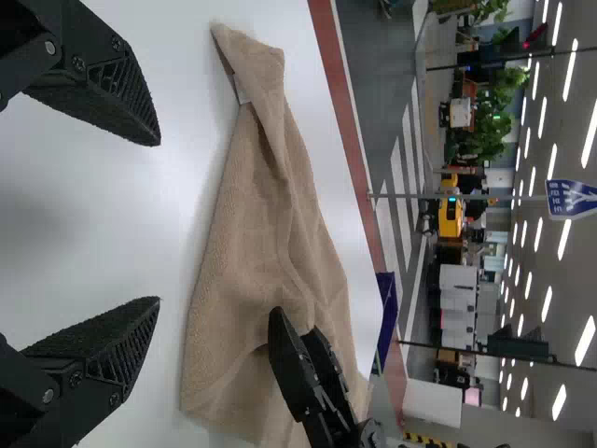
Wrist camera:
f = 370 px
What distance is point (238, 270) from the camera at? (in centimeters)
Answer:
about 32.6 cm
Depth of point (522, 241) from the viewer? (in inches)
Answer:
about 352.9 in
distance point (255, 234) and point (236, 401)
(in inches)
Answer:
about 6.2 in
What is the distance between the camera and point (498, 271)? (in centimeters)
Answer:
about 942.1 cm
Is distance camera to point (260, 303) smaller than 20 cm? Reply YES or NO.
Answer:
NO
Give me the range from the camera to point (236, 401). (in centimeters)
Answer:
about 34.0 cm
